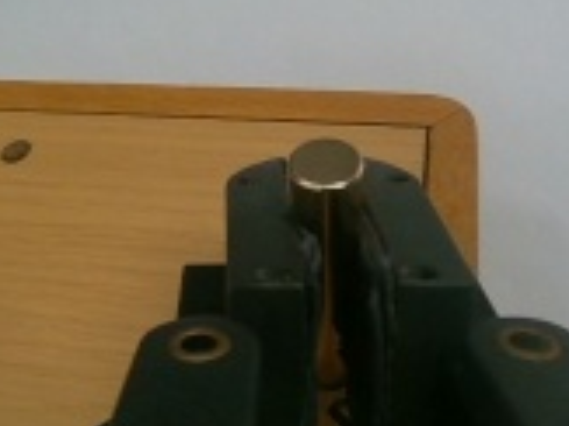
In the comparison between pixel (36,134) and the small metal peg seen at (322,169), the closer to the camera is the small metal peg seen at (322,169).
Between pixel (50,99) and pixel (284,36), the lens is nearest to pixel (50,99).
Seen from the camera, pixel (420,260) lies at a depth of 7 cm.
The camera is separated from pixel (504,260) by 18 cm.
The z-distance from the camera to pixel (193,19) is 23 cm.
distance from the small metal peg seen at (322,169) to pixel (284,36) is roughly 15 cm
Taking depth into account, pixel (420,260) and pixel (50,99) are 10 cm apart.
